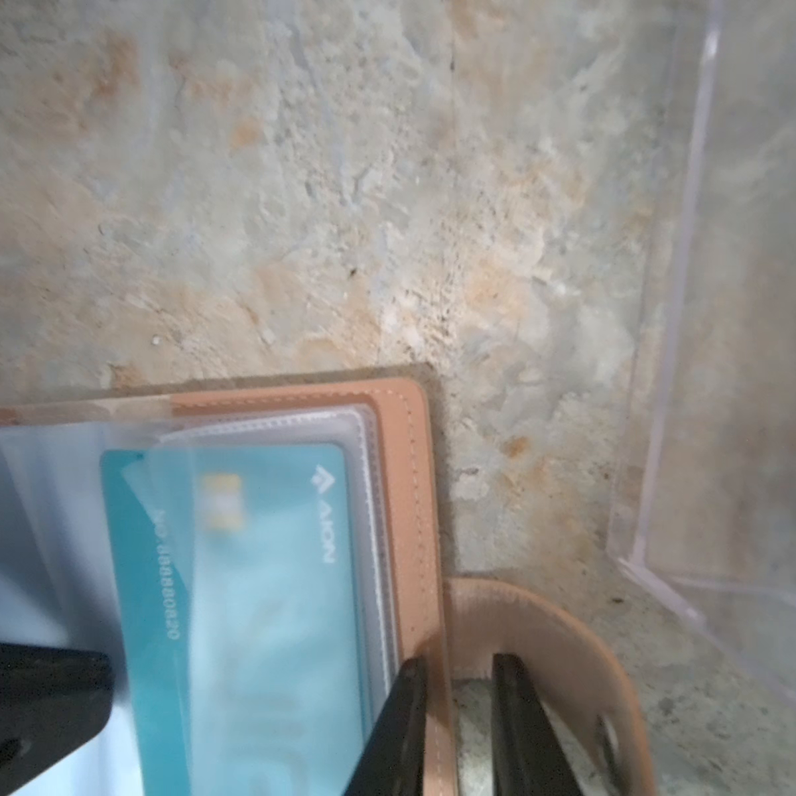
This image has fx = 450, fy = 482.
How much more must the gripper move forward for its fingers to be level with the open tan-pink leather-like card holder near <412, 448>? Measure in mm. Tell me briefly.
Roughly 19 mm.
how much do we shift the wrist sideways to center the fingers on the teal rectangular plastic card near <272, 550>
Measure in mm. Tell me briefly.
Probably 43 mm to the left.
To point the jaws dead-on at the open tan-pink leather-like card holder near <412, 448>, how much should they move horizontally and vertically in the gripper frame? Measure in mm. Answer in a sentence.
11 mm to the left and 41 mm up should do it.
Is the teal rectangular plastic card near <272, 550> still farther away than 30 mm along the line the tool tip is pointing?
Nope
Determine, in the wrist camera frame, whether the TCP must shift up or down to point straight at the teal rectangular plastic card near <272, 550>. Tell me briefly.
Up, toward the teal rectangular plastic card near <272, 550>.
